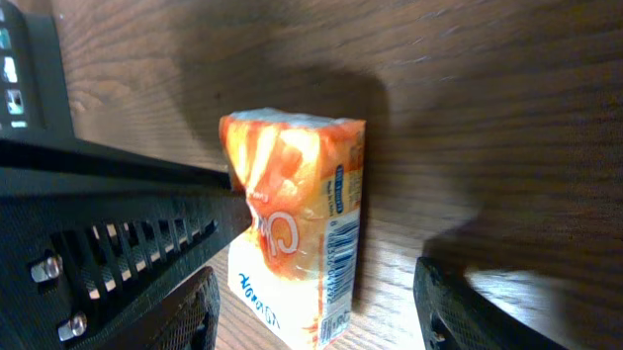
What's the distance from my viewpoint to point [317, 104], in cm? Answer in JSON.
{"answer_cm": 11.3}

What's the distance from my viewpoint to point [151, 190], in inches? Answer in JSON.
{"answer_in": 3.8}

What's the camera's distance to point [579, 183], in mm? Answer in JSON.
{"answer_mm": 66}

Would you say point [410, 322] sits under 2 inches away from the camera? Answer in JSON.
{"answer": false}

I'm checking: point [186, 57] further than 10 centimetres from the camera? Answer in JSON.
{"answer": true}

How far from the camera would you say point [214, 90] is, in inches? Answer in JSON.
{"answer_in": 6.2}

